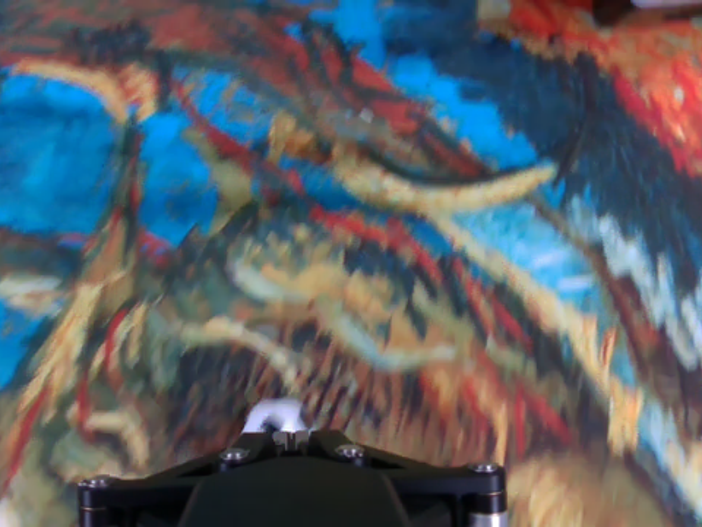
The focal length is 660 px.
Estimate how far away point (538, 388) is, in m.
0.33
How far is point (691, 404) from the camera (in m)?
0.33
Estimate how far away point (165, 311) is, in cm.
33.3
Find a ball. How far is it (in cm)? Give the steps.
Position in the image: (271, 417)
Edge pixels: (247, 416), (299, 414)
Span in the image = sqrt((299 - 247)**2 + (416 - 414)**2) = 52 px
Actual span ~ 2.5 cm
Distance = focal length * actual span / span in the image = 660 * 2.5 / 52 = 31.7 cm
